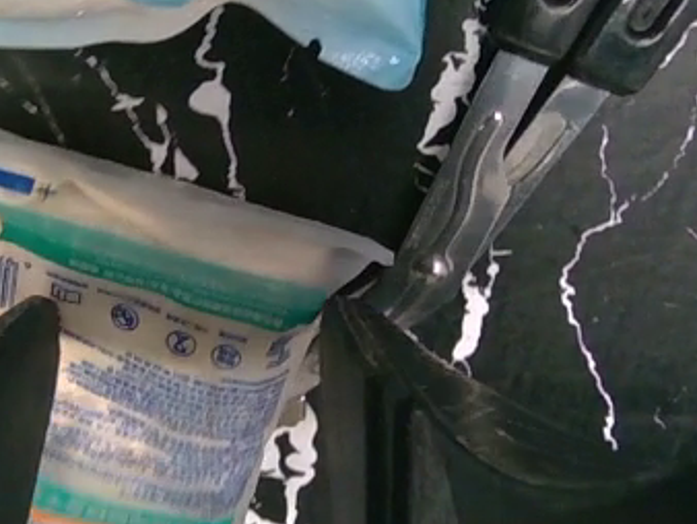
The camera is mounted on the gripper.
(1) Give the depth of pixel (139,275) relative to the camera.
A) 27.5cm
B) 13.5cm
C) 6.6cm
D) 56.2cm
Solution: B
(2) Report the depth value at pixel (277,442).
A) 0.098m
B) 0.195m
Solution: B
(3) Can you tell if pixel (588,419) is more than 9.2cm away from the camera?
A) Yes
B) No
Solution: A
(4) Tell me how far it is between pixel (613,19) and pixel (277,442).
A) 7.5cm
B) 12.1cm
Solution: B
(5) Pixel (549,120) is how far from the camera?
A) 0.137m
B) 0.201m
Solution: A
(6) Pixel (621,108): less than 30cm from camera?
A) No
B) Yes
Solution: B
